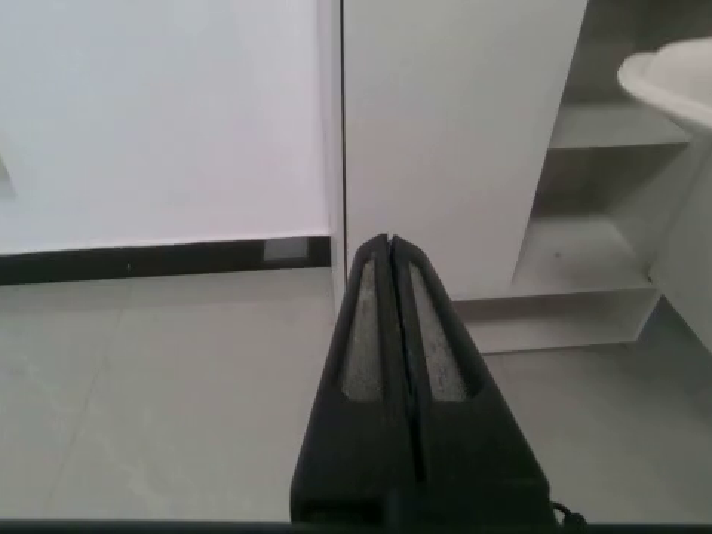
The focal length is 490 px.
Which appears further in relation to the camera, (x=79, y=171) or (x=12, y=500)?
(x=79, y=171)

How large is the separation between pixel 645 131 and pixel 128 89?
25.05 inches

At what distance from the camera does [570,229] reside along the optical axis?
0.71 meters

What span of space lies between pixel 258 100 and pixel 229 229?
0.691 feet

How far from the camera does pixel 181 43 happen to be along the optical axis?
585 millimetres

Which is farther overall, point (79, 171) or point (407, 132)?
point (79, 171)

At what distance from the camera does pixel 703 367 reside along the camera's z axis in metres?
0.69

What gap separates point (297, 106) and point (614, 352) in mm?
578

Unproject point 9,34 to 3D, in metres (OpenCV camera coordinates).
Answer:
(-0.414, -0.277, 0.556)

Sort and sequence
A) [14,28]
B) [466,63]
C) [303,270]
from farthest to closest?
[303,270] → [14,28] → [466,63]

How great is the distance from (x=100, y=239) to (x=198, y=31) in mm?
353

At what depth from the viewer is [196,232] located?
0.74 m

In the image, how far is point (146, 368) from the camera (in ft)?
2.15

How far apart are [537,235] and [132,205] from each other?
1.969ft

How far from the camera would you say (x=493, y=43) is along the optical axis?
1.348 feet

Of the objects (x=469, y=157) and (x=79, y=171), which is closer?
(x=469, y=157)

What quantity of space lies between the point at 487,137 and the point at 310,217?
35.5 centimetres

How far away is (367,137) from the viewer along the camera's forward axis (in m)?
0.45

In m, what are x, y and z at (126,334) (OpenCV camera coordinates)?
(-0.340, 0.099, 0.694)

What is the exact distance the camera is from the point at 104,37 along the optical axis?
0.57 metres

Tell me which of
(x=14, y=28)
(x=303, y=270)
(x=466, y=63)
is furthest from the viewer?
(x=303, y=270)

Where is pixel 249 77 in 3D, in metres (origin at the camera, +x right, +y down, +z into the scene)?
(-0.139, -0.246, 0.617)

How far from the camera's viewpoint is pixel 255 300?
749mm
